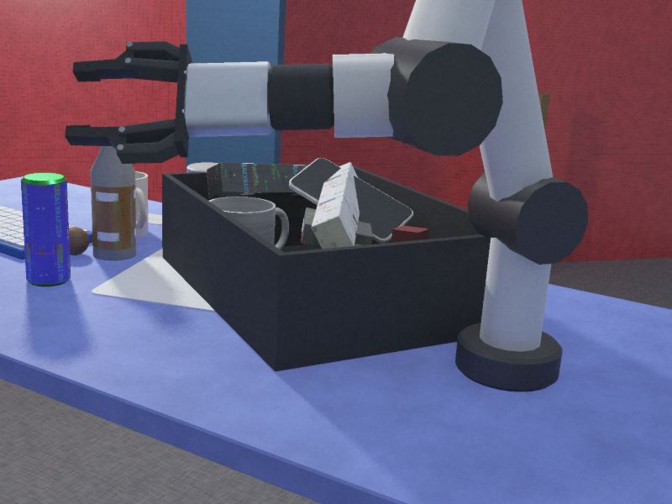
Operator: For this image, determine the depth of the ball at [77, 240]. Roughly is fine.
Robot: 43 in
Operator: the depth at the box at [338, 210]? Roughly is fine.
Robot: 37 in
Operator: Please estimate how far the can at [45, 228] lies from the spot at [176, 478]. Roughly is fine.
Robot: 52 in
